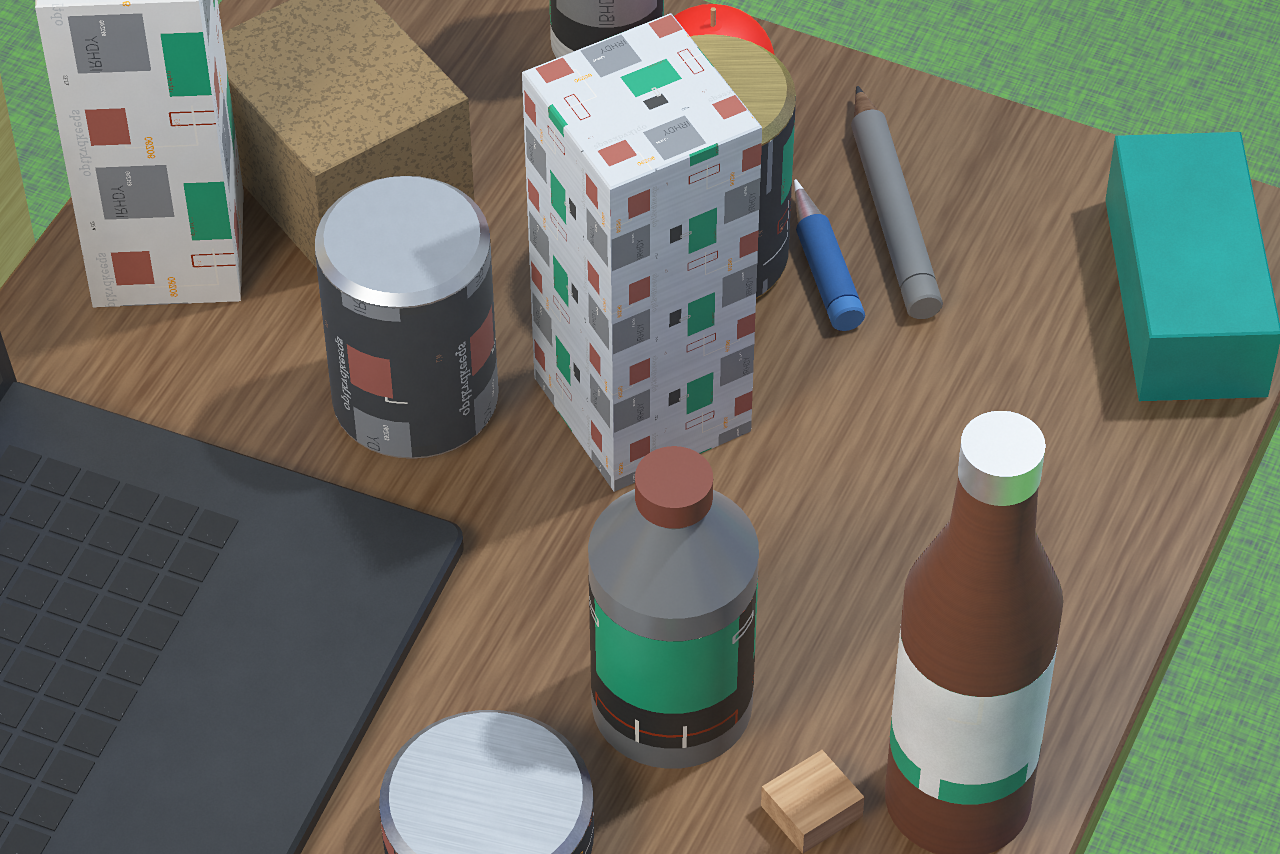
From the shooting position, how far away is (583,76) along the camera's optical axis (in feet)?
4.593

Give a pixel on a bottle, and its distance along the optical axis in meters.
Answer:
(976, 653), 1.289 meters

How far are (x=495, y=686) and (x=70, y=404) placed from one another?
23.8 centimetres

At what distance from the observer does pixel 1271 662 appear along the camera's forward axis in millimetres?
2603

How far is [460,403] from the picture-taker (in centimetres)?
150.3

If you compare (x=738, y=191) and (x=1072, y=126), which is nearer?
(x=738, y=191)

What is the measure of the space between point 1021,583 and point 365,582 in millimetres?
322

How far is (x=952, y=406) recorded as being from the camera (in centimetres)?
154.4

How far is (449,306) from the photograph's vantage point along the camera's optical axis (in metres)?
1.451

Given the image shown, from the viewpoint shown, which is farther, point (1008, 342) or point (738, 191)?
point (1008, 342)

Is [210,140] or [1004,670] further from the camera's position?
[210,140]

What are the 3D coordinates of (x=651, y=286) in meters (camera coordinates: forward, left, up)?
(1.421, -0.005, 0.058)

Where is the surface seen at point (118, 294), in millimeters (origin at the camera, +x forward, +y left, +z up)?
(1575, 237, 60)

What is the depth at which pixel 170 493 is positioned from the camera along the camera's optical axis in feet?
4.920

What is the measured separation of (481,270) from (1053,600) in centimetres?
30.3

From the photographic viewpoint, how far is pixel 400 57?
158.2 centimetres

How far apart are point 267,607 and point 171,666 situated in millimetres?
48

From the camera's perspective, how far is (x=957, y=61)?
299.7 centimetres
